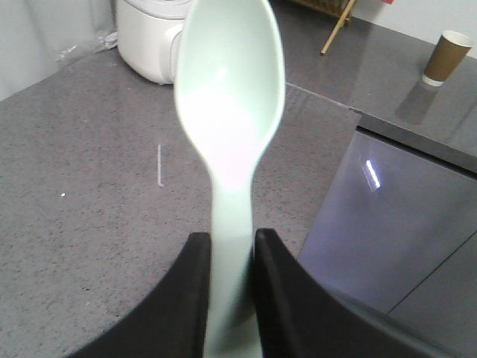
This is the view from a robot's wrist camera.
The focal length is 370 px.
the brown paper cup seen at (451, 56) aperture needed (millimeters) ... 71
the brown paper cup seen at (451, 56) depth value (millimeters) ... 958
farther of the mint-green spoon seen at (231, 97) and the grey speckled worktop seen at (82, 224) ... grey speckled worktop
